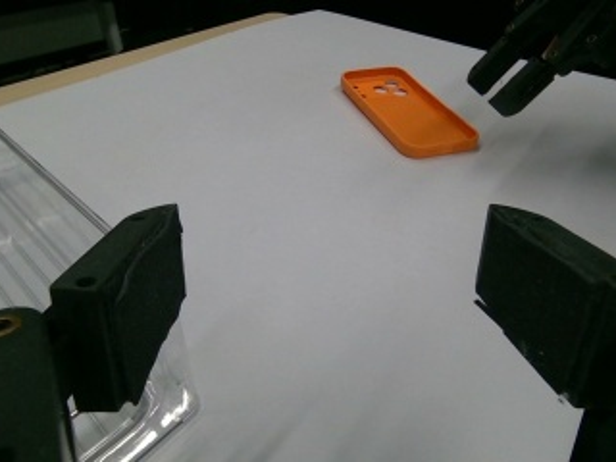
closest to cam between the surface at column 128, row 266 and the surface at column 384, row 222?
Answer: surface at column 128, row 266
Checking: how far is the surface at column 372, row 303 from my camera right now in mm? Just the number.
Answer: 233
Give me the difference in range between the surface at column 526, row 79 and the surface at column 418, row 393, the first being farther. In mm, please. Just the number.
Answer: 96
The surface at column 609, row 318 — depth in mm? Just the number.
Answer: 70
For this image, is the surface at column 24, row 25 less than 2000 millimeters away from the camera?
Answer: Yes
